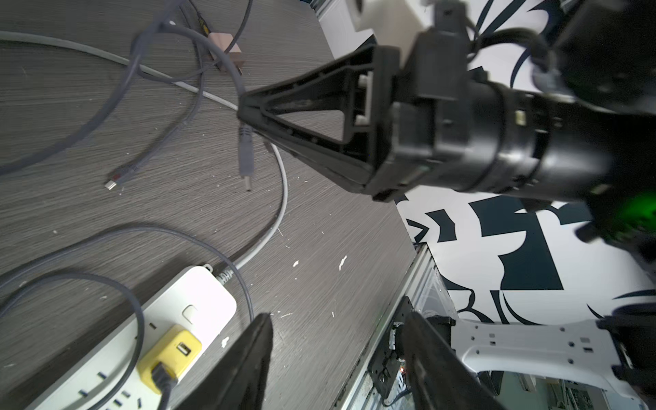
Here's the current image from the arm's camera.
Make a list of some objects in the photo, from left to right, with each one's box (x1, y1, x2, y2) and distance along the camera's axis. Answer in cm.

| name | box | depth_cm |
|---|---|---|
| white power strip | [27, 265, 236, 410] | 24.7 |
| yellow usb charger | [137, 324, 202, 394] | 19.3 |

